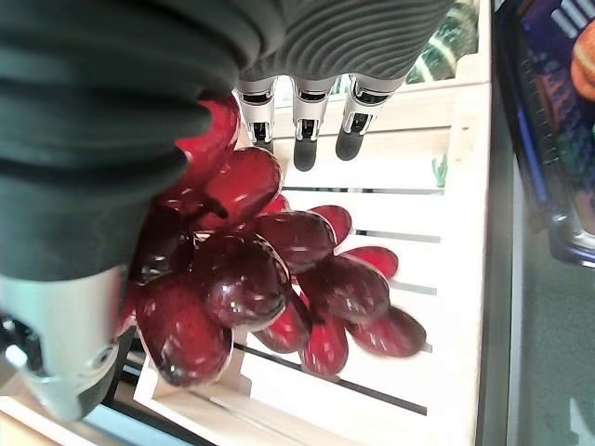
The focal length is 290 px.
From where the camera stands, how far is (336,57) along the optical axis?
0.278ft

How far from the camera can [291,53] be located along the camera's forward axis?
0.266 ft

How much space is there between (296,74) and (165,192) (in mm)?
55

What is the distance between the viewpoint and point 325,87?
129 mm

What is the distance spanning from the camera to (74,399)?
3.05 inches

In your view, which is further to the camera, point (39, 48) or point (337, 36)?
point (337, 36)

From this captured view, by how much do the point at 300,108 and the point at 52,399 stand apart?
0.148 meters

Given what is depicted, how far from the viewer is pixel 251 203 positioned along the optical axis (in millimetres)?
93

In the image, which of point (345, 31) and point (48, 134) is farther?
point (345, 31)

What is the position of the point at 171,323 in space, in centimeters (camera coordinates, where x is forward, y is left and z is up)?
(7.7, 2.9, -2.2)

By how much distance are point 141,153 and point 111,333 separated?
0.047 meters

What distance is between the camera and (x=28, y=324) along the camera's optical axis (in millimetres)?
63

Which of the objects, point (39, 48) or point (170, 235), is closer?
point (39, 48)

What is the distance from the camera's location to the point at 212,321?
7.8 centimetres

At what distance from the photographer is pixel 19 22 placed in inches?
1.54

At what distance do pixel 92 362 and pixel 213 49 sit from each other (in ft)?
0.259

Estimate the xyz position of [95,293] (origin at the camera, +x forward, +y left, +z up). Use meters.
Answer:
(0.065, 0.042, -0.012)
